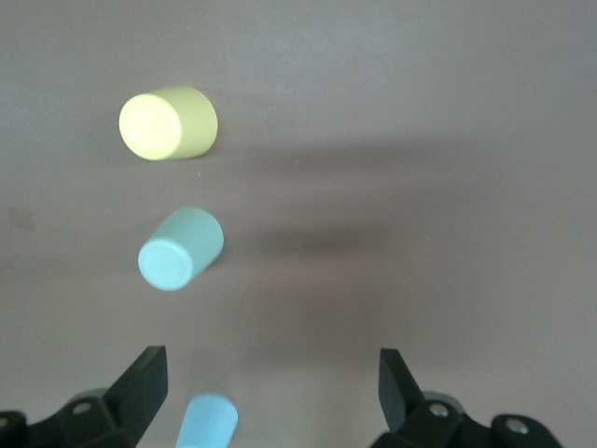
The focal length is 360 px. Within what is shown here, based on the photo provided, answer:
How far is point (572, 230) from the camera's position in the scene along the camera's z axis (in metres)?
0.398

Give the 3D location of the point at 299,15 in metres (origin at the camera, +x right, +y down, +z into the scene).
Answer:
(-0.001, -0.204, 0.348)

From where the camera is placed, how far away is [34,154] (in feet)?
1.352

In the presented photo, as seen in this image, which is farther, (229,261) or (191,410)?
(191,410)

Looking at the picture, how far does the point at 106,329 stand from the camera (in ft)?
1.597

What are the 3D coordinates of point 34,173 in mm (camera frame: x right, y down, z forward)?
(-313, -61, 420)

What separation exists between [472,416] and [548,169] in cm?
34.3

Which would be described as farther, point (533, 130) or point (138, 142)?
point (533, 130)

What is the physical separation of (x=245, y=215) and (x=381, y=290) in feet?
0.615

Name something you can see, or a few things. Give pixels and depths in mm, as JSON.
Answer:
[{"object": "blue cup", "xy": [207, 425], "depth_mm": 469}, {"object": "yellow cup", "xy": [169, 124], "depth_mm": 311}]

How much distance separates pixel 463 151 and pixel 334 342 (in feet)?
0.908

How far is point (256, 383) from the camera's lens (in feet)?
1.636

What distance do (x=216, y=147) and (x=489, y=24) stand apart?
0.973 ft

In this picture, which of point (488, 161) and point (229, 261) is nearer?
point (488, 161)

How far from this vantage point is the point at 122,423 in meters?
0.114

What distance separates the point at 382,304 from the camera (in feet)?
1.460

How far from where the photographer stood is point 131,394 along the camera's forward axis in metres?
0.118

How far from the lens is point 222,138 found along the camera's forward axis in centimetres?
39.3
